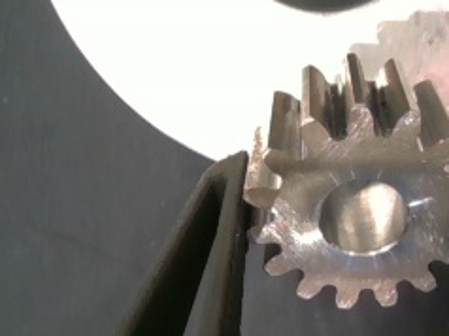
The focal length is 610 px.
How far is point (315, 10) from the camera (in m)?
0.148
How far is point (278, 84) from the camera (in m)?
0.153
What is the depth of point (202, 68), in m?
0.153
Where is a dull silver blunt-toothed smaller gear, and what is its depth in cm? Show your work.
Pixel: (361, 204)
Edges: (306, 68), (400, 280)
Span in the image = sqrt((400 - 306)**2 + (280 - 68)**2) = 232 px
True span ~ 4.4 cm
Depth = focal length * true span / span in the image = 610 * 4.4 / 232 = 11.6 cm
